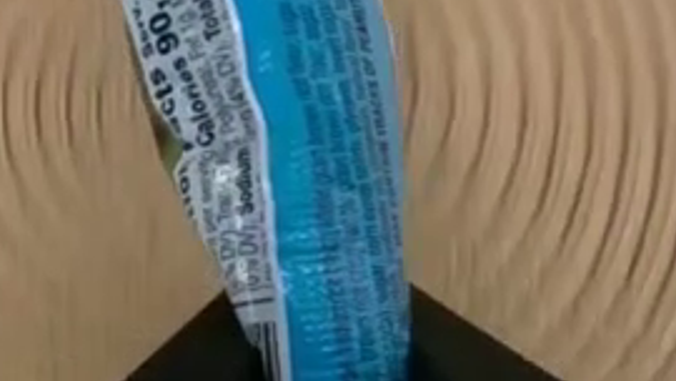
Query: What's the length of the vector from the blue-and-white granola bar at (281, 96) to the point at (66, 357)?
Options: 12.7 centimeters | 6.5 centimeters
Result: 6.5 centimeters
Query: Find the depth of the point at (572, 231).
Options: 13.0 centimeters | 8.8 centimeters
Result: 13.0 centimeters
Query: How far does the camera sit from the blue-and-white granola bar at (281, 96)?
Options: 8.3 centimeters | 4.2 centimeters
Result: 8.3 centimeters
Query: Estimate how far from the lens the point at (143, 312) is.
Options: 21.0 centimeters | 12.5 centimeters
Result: 12.5 centimeters
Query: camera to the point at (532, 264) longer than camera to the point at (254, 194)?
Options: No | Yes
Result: Yes
